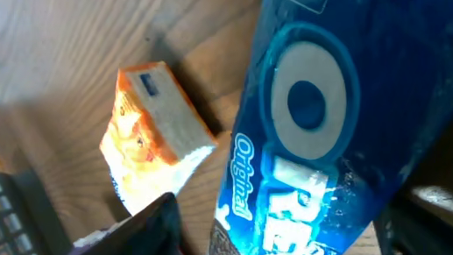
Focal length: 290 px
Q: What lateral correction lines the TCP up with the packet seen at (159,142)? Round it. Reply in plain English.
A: Laterally, the packet seen at (159,142) lies away from the gripper tips by 5 cm to the left.
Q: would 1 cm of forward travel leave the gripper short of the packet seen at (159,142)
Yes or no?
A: Yes.
